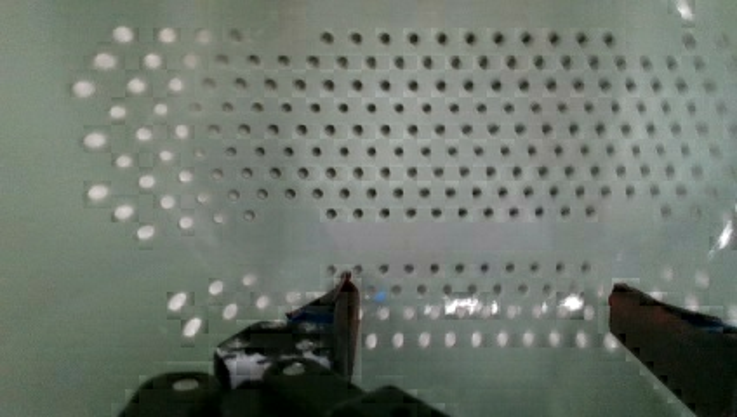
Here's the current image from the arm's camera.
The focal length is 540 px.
depth from camera for point (x=86, y=136)
(in mm) Tell me briefly. -> The z-distance from the camera to point (x=86, y=136) is 192 millimeters.
Quick one: depth of point (x=332, y=103)? (in mm) Use a full sentence. -> Seen from the camera, point (x=332, y=103) lies at a depth of 195 millimeters.
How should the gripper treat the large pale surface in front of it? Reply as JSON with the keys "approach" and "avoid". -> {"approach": "move in slowly and touch it lightly", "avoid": "scraping it with the fingertips"}
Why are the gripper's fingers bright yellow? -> The gripper's fingers aren't bright yellow; they look dark, with some reddish brown.
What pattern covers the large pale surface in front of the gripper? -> Rows of small holes
Camera-to-strainer at (x=374, y=148) range? (in mm) Use a full sentence. -> The camera is separated from the strainer at (x=374, y=148) by 197 millimeters.
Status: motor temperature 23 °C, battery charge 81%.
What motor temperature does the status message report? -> 23 °C
